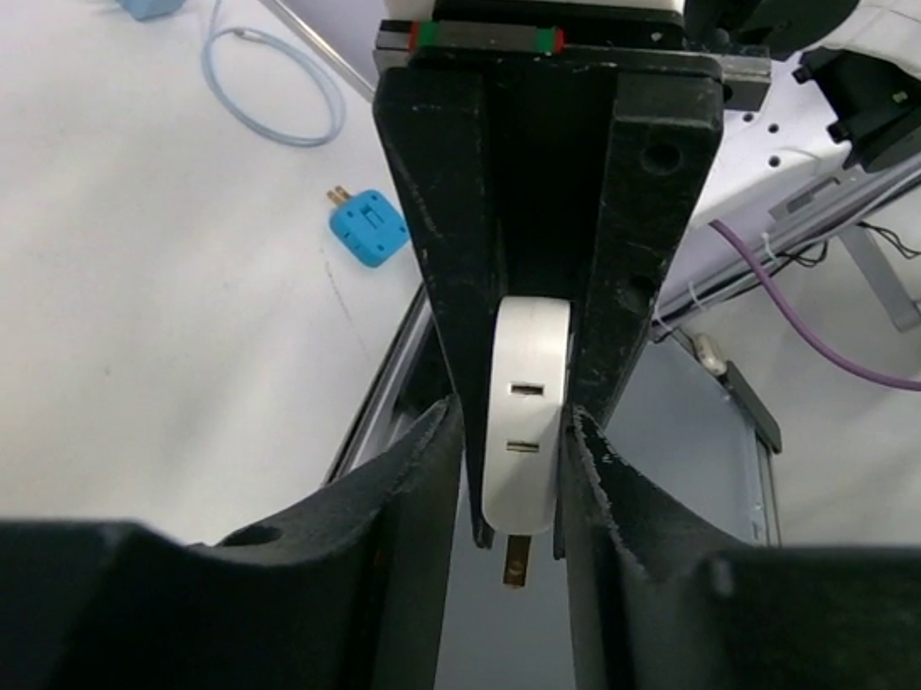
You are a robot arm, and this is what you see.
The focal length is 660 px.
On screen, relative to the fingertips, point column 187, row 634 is lower.
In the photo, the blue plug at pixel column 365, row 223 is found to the left of the gripper.
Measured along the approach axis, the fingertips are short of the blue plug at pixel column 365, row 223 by 33.6 cm.
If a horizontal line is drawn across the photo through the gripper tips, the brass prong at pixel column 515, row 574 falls below it.
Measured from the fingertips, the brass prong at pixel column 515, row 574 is 4.7 cm away.
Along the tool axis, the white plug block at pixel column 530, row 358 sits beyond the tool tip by 0.9 cm.
